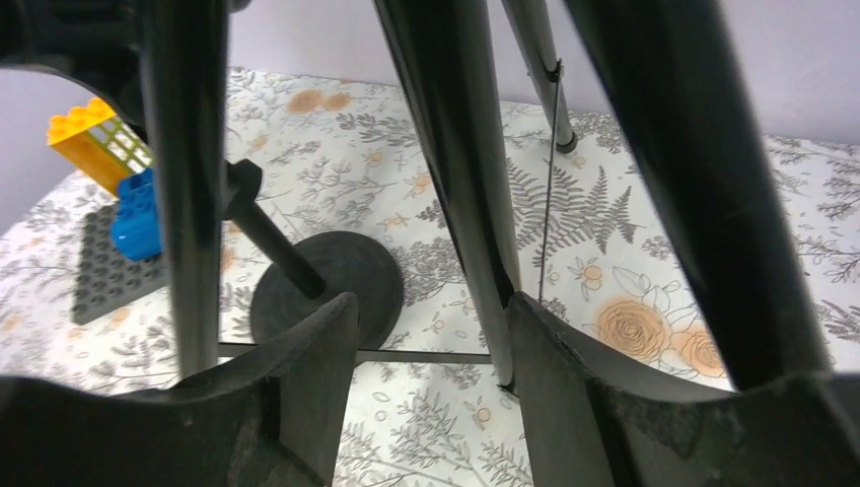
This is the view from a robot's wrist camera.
Approach-axis distance from fingertips to the orange-green-blue toy at <90, 137>, please. Report lengths in inches.
8.3 inches forward.
How far is the orange-green-blue toy at <90, 137> displaced sideways from the gripper fingers? Report lengths in inches.
Around 10.9 inches to the left.
